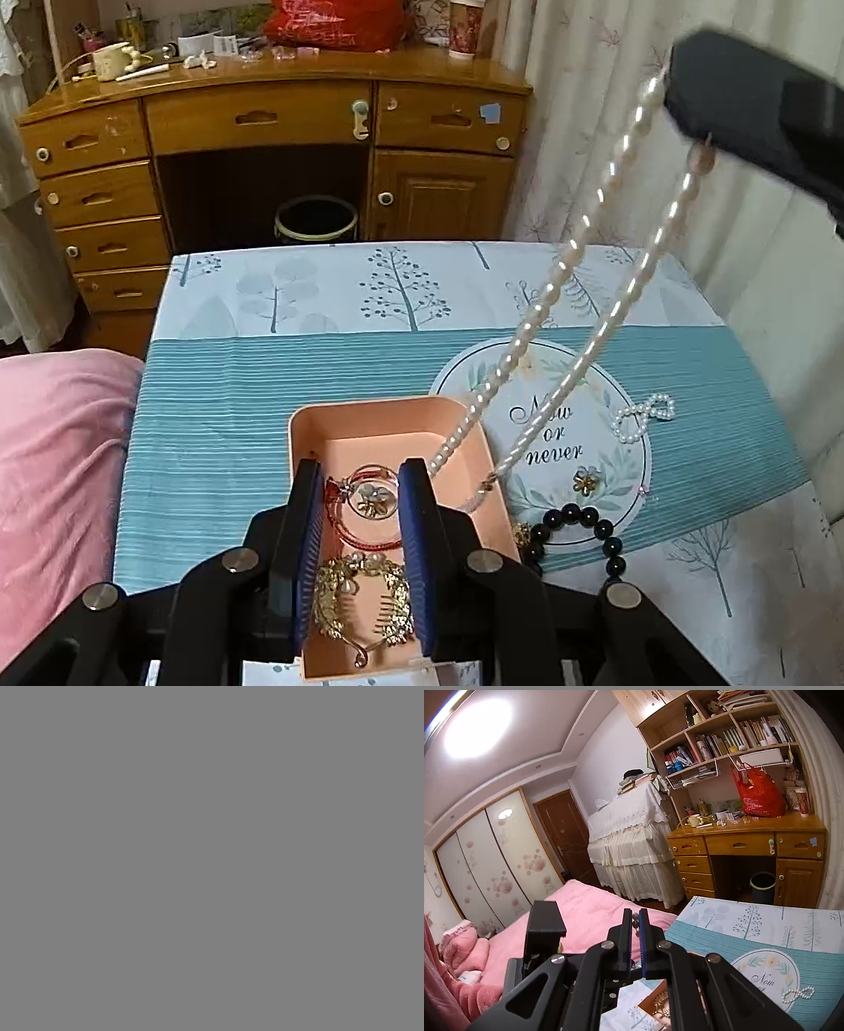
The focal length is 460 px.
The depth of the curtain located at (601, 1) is 594 millimeters.
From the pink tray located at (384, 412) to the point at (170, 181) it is 948 millimeters.
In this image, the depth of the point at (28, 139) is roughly 672 millimeters.
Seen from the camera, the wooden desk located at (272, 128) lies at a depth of 853 millimeters.
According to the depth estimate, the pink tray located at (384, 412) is 316 millimeters from the camera.
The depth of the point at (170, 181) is 934 millimeters.
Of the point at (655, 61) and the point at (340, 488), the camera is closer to the point at (340, 488).
